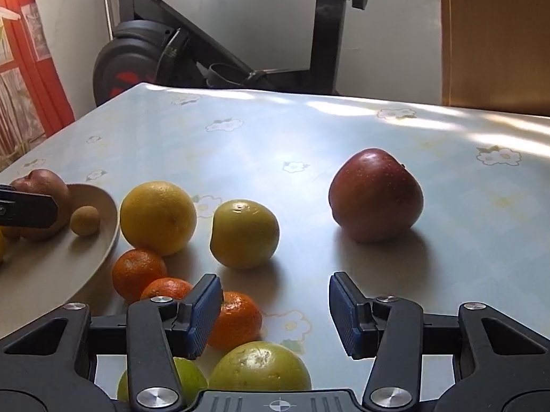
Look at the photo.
**Question:** What's the z-distance of the large yellow citrus at 158,213 from the camera?
a: 13 cm b: 27 cm c: 54 cm d: 7 cm
**Answer:** b

**Question:** the brownish-red wrinkled apple at 374,196, width
a: 6 cm b: 4 cm c: 9 cm
**Answer:** a

**Question:** Checking: how far is the brownish-red wrinkled apple at 374,196 from my camera right now?
a: 59 cm b: 93 cm c: 24 cm d: 38 cm
**Answer:** c

